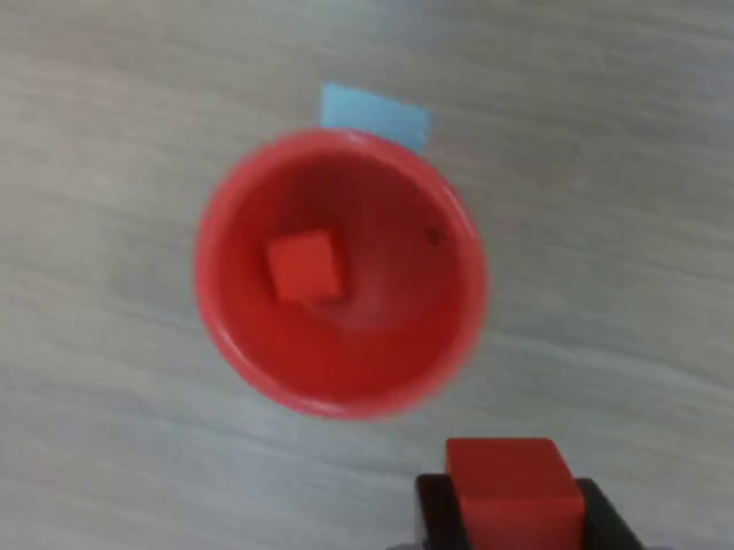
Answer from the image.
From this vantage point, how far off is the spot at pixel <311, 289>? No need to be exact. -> I'd estimate 27 cm.
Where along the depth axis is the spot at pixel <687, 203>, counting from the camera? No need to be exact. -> The depth is 28 cm.
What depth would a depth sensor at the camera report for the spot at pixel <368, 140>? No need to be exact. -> Roughly 21 cm.
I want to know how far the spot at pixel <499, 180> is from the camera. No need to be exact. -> Maybe 28 cm.
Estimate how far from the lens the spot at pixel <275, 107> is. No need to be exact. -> Looks like 29 cm.
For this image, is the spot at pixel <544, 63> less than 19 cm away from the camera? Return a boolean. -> false
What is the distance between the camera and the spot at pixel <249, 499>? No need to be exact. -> 34 cm or so.
